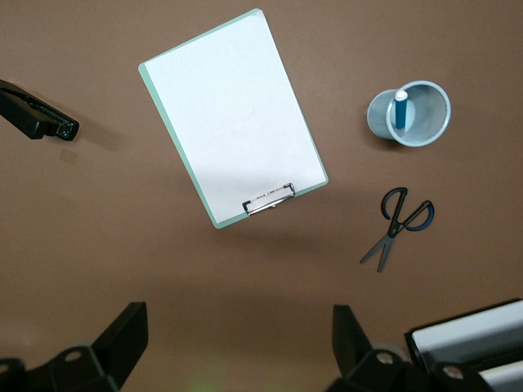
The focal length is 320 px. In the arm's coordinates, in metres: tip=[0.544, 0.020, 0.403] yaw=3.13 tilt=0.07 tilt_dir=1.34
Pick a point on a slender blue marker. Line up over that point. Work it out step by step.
Slender blue marker: at (400, 98)
Going straight down, the gripper lands at: (258, 188)
Offset right in the image ≈ 0.192 m
Offset up in the image ≈ 0.138 m
Image right, in the arm's axes = (cos(yaw), sin(yaw)) = (cos(3.13), sin(3.13)) = (-1.000, 0.012)
Image up, in the arm's axes = (-sin(yaw), cos(yaw)) = (-0.012, -1.000)
Move = offset right · image right + offset up · image up = 0.192 · (-1.000, 0.012) + 0.138 · (-0.012, -1.000) = (-0.194, -0.136) m
New position = tip + move = (0.544, 0.020) + (-0.194, -0.136) = (0.350, -0.116) m
Length of the move = √((-0.194)² + (-0.136)²) = 0.237 m
Lined up to begin with (within 0.02 m)? 0.237 ≥ 0.02, so no
